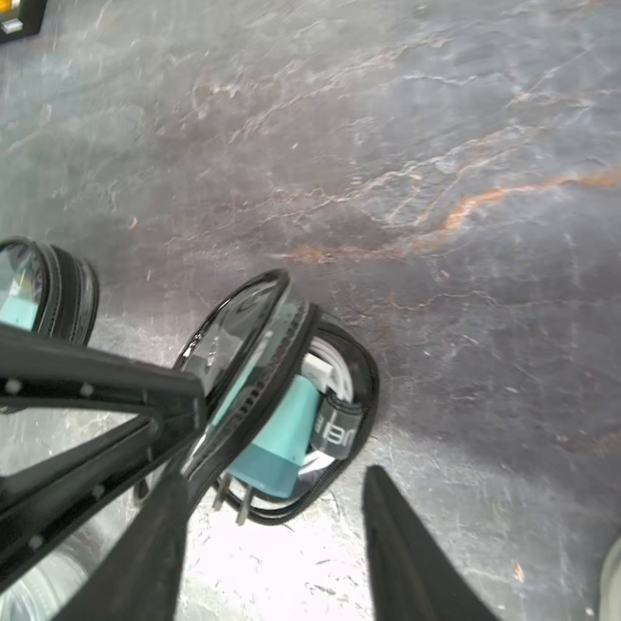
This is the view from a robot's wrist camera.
the pouch at (352, 387) lateral side:
Right.
range to the pouch at (352, 387):
16.0 cm.
